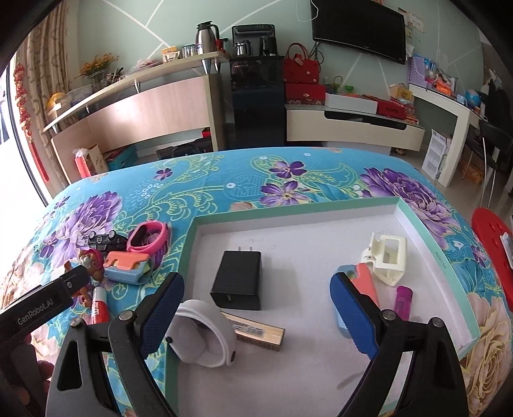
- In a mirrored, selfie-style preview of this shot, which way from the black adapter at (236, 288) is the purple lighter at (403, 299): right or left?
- left
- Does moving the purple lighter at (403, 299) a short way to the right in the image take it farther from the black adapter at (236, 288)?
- yes
